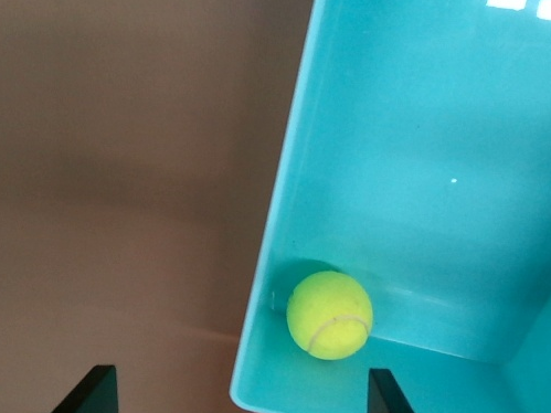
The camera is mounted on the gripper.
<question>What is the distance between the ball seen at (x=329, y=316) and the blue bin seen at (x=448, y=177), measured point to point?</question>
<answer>roughly 5.2 inches</answer>
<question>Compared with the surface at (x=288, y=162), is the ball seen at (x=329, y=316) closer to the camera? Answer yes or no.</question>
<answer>no</answer>
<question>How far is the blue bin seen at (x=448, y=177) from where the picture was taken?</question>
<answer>roughly 12.1 inches</answer>
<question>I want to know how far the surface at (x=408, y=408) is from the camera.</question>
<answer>roughly 4.7 inches</answer>
